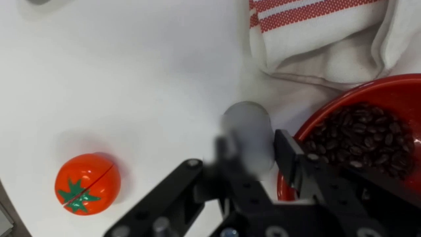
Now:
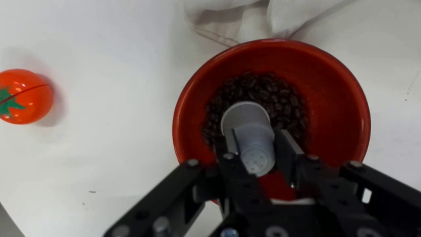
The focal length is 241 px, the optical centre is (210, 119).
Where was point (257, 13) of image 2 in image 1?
[349, 45]
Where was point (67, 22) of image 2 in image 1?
[122, 93]
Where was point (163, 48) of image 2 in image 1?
[233, 100]
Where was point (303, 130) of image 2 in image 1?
[408, 157]
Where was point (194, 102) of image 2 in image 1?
hidden
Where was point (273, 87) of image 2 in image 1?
[368, 117]
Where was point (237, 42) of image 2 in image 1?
[323, 79]
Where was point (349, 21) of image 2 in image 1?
out of view
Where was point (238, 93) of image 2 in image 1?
[332, 133]
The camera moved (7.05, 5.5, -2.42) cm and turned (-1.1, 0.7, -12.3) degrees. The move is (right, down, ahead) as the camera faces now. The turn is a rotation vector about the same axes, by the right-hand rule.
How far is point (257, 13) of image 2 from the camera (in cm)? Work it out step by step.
In image 1: (349, 45)
Lens distortion: small
With the camera's turn undone = (349, 45) rotated by (1.1, -0.7, 12.3) degrees = (359, 72)
Disparity in x = 359 − 257 = 102 px
Pixels from centre = 359 − 210 = 149 px
Depth = (focal length × move right − pixels from centre × move ahead) ÷ disparity = (241 × 7.05 − 149 × (-2.42)) ÷ 102 = (1699.05 − (-360.58)) ÷ 102 = 2059.63 ÷ 102 = 20.2 cm
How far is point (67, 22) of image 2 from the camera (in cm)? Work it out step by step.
In image 1: (122, 93)
Lens distortion: small
With the camera's turn undone = (122, 93) rotated by (1.1, -0.7, 12.3) degrees = (127, 70)
Disparity in x = 127 − 67 = 60 px
Pixels from centre = 127 − 210 = -83 px
Depth = (focal length × move right − pixels from centre × move ahead) ÷ disparity = (241 × 7.05 − (-83) × (-2.42)) ÷ 60 = (1699.05 − 200.86) ÷ 60 = 1498.19 ÷ 60 = 25.0 cm
